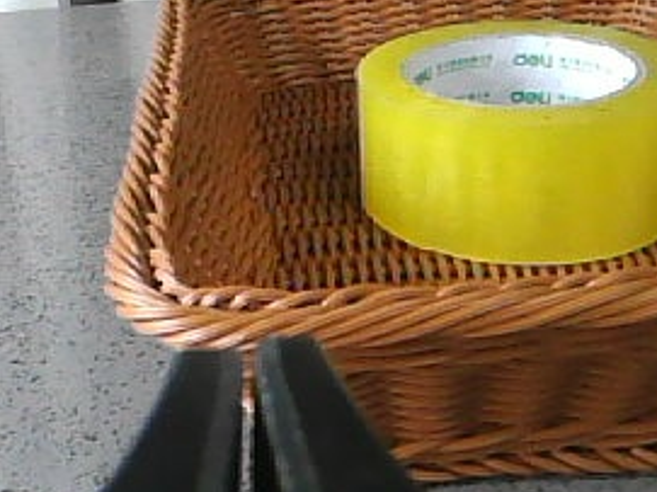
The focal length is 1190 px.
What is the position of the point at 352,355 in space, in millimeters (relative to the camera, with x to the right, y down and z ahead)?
(5, 24, 267)

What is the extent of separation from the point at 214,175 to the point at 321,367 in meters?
0.300

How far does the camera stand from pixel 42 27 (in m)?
0.706

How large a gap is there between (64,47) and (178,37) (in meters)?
0.235

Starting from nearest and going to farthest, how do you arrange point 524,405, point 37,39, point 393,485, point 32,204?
point 393,485, point 524,405, point 32,204, point 37,39

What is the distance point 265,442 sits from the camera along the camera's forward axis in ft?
0.326

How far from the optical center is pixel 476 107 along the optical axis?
0.371 meters

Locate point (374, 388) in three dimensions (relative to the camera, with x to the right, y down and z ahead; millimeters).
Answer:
(11, 33, 283)

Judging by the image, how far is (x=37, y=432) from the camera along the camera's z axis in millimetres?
342

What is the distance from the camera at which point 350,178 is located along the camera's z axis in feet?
1.522

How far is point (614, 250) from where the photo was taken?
388 mm

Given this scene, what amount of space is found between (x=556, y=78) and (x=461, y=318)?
0.197 metres

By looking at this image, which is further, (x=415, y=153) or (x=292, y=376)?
(x=415, y=153)

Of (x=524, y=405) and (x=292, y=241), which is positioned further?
(x=292, y=241)

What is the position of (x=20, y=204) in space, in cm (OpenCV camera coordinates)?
(-12.5, -1.7, 47.9)

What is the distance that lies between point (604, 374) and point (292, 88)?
11.72 inches

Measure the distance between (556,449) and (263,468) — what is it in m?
0.217

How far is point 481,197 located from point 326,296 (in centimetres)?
12.1

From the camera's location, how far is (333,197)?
1.479ft

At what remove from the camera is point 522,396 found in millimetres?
291

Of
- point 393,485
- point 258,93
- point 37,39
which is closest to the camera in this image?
point 393,485

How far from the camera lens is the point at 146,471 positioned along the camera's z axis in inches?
3.45

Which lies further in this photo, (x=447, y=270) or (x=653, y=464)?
(x=447, y=270)
